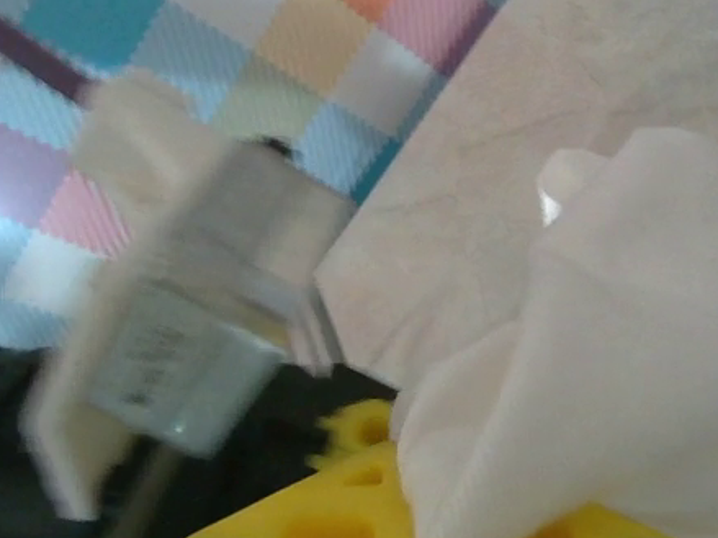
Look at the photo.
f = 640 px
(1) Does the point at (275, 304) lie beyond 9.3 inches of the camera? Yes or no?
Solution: No.
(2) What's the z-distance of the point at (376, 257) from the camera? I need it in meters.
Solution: 0.596
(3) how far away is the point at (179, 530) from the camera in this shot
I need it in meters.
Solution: 0.133
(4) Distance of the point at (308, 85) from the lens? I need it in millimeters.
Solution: 638
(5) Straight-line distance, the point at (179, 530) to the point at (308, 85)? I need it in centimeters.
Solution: 55.8
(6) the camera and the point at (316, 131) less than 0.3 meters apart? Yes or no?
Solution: No.
